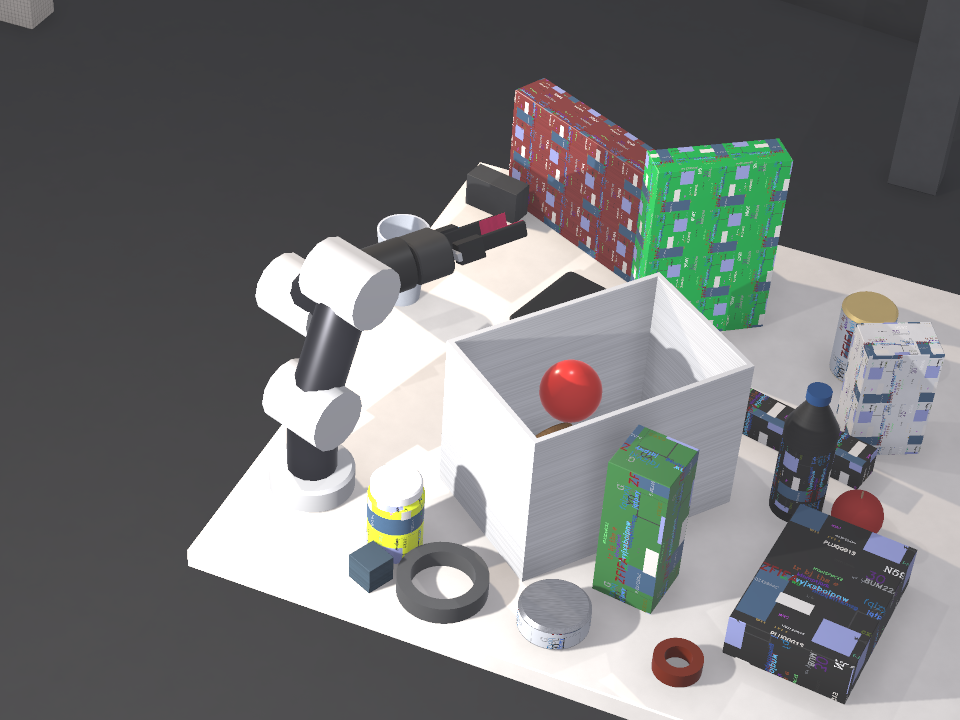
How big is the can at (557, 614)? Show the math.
Actual span ≈ 8.4 cm
Edge pixels: (517, 611), (590, 617)
Span in the image = √((590 − 517)² + (617 − 611)²) = 73 px
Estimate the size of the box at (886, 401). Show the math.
Actual span ≈ 16.7 cm
Edge pixels: (876, 447), (904, 322)
Span in the image = √((904 − 876)² + (447 − 322)²) = 128 px
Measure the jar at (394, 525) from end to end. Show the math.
Actual span ≈ 12.0 cm
Edge pixels: (394, 563), (396, 463)
Span in the image = √((396 − 394)² + (563 − 463)²) = 100 px
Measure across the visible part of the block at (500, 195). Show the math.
Actual span ≈ 9.5 cm
Edge pixels: (467, 181), (527, 207)
Span in the image = √((527 − 467)² + (207 − 181)²) = 65 px
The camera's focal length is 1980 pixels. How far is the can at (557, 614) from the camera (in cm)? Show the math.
Depth = focal length × actual span / span in the image = 1980 × 8.4 / 73 = 227.8 cm
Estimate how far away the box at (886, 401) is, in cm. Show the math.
Depth = focal length × actual span / span in the image = 1980 × 16.7 / 128 = 258.3 cm
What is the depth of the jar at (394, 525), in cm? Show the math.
Depth = focal length × actual span / span in the image = 1980 × 12.0 / 100 = 237.6 cm
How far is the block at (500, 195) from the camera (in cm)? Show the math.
Depth = focal length × actual span / span in the image = 1980 × 9.5 / 65 = 289.4 cm
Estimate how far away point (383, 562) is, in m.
2.29
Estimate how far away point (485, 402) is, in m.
2.27
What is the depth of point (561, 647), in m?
2.25
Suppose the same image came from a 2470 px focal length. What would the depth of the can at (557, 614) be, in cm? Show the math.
Depth = focal length × actual span / span in the image = 2470 × 8.4 / 73 = 284.2 cm
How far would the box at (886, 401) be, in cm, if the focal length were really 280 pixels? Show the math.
Depth = focal length × actual span / span in the image = 280 × 16.7 / 128 = 36.5 cm
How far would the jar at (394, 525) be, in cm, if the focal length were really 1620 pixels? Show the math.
Depth = focal length × actual span / span in the image = 1620 × 12.0 / 100 = 194.4 cm
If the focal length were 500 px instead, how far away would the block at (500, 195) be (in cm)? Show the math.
Depth = focal length × actual span / span in the image = 500 × 9.5 / 65 = 73.1 cm
